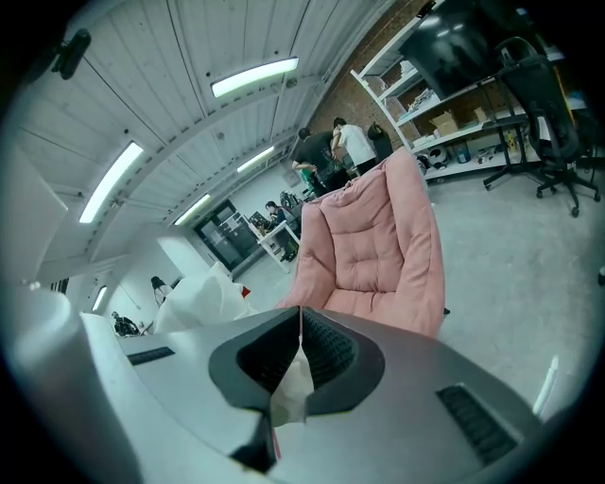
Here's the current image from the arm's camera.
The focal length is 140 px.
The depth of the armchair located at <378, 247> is 1.8 feet.
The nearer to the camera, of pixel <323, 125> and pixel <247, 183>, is pixel <323, 125>.
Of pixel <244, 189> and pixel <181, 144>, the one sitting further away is pixel <244, 189>.
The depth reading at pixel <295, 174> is 15.4 feet.
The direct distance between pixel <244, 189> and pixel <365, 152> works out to 12.5 feet.
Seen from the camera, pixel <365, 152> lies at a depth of 6.0 feet.
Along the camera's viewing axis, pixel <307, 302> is 2.0 feet out.
